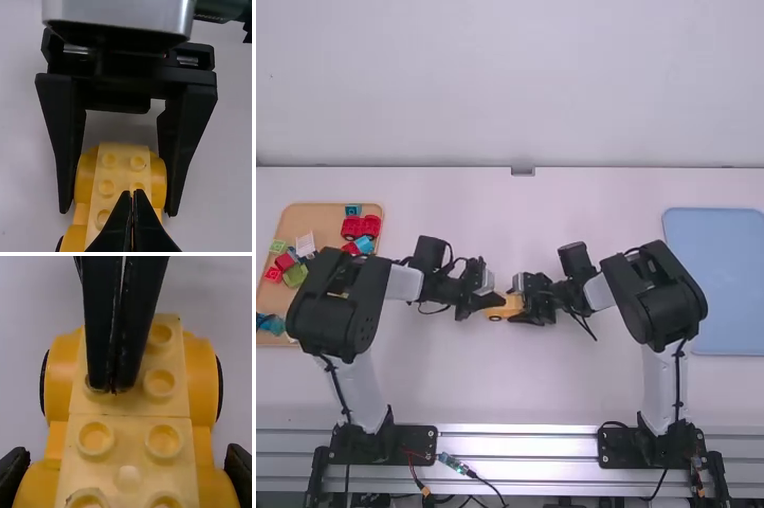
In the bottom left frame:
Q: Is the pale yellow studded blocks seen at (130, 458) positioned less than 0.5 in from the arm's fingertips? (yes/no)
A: no
